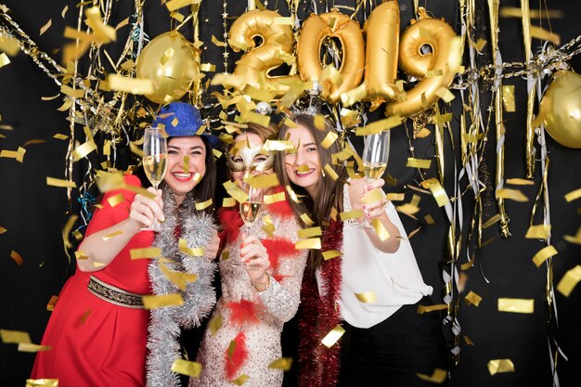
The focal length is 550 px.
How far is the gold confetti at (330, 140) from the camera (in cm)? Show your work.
Edges: (335, 132), (324, 148)
True size ≈ 6.8 cm
Size in the image = √((335 − 324)² + (148 − 132)²) = 19 px
Distance = focal length × true size / size in the image = 550 × 6.8 / 19 = 196.8 cm
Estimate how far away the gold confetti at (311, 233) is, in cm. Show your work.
Edges: (297, 234), (321, 231)
True size ≈ 8.4 cm
Size in the image = √((321 − 297)² + (234 − 231)²) = 24 px
Distance = focal length × true size / size in the image = 550 × 8.4 / 24 = 192.5 cm
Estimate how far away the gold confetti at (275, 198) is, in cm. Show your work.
Edges: (263, 200), (285, 196)
True size ≈ 8.3 cm
Size in the image = √((285 − 263)² + (200 − 196)²) = 22 px
Distance = focal length × true size / size in the image = 550 × 8.3 / 22 = 207.5 cm
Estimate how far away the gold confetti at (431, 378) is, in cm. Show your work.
Edges: (416, 374), (448, 377)
True size ≈ 11.5 cm
Size in the image = √((448 − 416)² + (377 − 374)²) = 32 px
Distance = focal length × true size / size in the image = 550 × 11.5 / 32 = 197.7 cm
